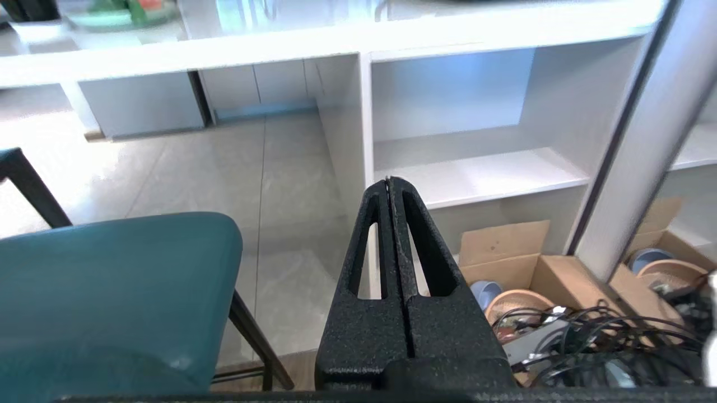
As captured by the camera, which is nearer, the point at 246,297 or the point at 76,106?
the point at 246,297

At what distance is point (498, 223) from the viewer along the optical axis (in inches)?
50.45

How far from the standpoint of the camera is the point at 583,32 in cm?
65.5

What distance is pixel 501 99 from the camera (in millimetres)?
1080

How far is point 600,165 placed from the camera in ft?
2.820

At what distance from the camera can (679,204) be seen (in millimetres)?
1030

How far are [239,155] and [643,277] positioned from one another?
73.43 inches

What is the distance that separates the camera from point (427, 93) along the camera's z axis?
1.033m

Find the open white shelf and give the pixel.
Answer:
(482, 173)

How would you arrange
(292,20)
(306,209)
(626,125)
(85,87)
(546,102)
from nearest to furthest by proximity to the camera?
1. (292,20)
2. (626,125)
3. (546,102)
4. (306,209)
5. (85,87)

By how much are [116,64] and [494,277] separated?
989 millimetres

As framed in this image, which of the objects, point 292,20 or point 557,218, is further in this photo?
point 557,218

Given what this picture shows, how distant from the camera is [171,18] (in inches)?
28.27

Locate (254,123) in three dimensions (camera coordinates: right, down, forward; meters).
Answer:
(-0.685, -0.512, 2.357)

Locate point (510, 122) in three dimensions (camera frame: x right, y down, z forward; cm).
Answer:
(47.6, -25.2, 112.9)

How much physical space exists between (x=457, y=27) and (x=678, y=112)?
47.8cm

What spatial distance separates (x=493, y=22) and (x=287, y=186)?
1.317m

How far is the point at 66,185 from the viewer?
6.188 ft
